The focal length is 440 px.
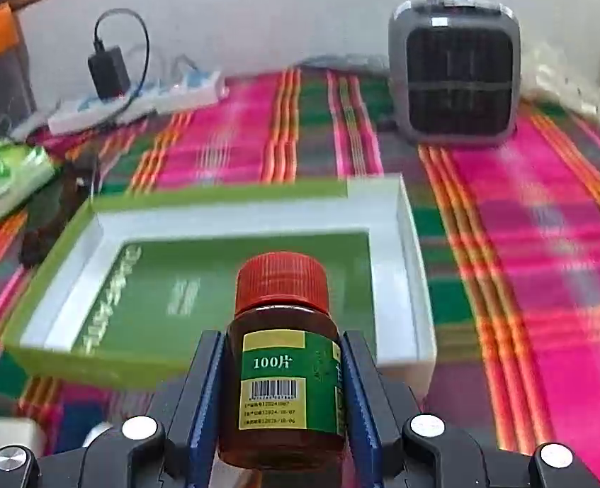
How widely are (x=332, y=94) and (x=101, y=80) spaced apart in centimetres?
30.2

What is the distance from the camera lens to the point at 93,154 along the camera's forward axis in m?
0.424

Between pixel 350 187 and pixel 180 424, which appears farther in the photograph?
pixel 350 187

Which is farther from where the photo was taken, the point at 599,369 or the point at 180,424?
the point at 599,369

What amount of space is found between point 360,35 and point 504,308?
46.4 centimetres

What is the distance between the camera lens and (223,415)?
9.6 centimetres

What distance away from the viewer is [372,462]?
7.1 cm

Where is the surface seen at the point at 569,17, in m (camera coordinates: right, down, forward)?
(0.406, -0.330, 0.493)

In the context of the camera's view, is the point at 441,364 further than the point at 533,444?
Yes

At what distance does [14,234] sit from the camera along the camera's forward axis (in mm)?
350

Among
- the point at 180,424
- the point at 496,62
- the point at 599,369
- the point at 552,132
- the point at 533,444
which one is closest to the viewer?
the point at 180,424

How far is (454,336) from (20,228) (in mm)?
382

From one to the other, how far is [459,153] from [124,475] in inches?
14.46

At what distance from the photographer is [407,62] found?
1.076 ft

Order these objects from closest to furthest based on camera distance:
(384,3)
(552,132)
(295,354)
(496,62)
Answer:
(295,354) → (496,62) → (552,132) → (384,3)

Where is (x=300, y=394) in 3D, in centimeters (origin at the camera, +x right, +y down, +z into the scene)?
(0.0, 3.4, 9.5)

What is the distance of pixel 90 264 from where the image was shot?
301 millimetres

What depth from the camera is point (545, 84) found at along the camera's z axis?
429mm

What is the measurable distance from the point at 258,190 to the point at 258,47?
378mm

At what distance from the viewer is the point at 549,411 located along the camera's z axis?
18.0cm

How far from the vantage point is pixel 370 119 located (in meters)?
0.431

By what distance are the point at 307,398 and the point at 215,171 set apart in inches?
12.42

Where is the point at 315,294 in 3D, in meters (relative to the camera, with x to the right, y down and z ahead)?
(0.004, 0.014, 0.117)
